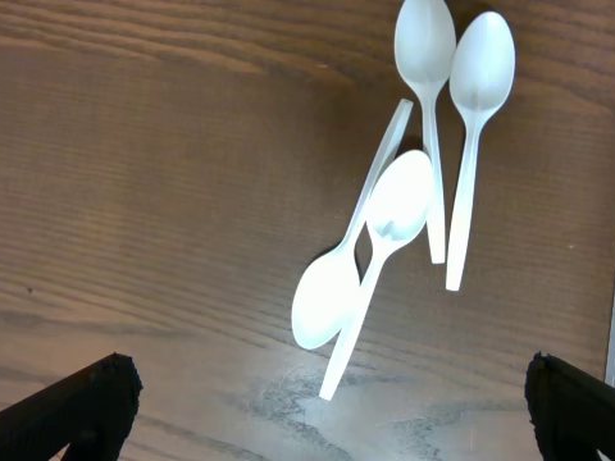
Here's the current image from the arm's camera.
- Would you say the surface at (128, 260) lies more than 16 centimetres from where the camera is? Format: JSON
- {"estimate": true}
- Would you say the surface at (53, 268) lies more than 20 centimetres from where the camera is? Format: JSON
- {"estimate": true}
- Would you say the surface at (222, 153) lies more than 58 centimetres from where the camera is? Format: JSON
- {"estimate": false}
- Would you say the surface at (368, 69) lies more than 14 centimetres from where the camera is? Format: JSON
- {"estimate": true}
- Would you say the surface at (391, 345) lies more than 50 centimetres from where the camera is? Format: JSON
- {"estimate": false}
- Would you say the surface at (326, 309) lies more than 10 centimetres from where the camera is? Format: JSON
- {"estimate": true}
